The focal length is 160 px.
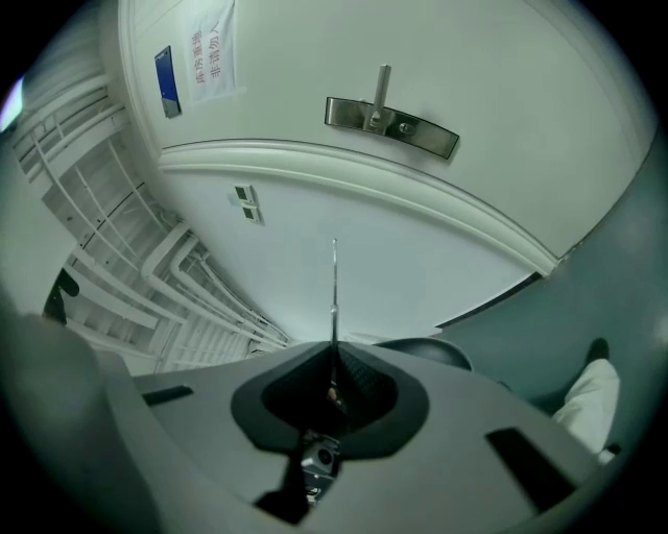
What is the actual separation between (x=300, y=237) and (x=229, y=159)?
43.8 centimetres

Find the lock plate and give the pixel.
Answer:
[391, 122]

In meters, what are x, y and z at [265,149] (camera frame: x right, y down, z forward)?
(-0.218, -0.364, 0.406)

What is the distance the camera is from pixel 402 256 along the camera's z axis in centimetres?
63.3

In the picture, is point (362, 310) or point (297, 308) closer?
point (362, 310)

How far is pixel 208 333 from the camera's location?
1.852 m

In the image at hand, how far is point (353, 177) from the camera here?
0.415m

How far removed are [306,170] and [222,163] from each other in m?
0.345

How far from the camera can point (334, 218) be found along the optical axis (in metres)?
0.578

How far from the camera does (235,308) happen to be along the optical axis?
82.10 inches

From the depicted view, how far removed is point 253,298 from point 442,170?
256.4cm

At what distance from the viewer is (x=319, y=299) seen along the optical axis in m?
1.359

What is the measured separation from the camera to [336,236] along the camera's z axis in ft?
2.141

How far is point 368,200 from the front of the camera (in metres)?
0.472

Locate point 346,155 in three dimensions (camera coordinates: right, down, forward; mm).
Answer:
(30, -303, 384)

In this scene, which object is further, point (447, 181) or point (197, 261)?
point (197, 261)

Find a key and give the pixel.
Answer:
(334, 293)

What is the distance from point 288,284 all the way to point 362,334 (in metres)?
1.391

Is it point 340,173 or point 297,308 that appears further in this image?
point 297,308
